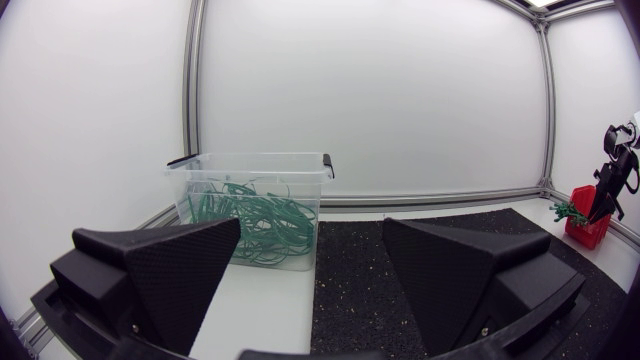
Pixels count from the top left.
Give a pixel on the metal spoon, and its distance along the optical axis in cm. There isn't a metal spoon in this view.
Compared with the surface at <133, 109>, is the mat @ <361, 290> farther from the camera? no
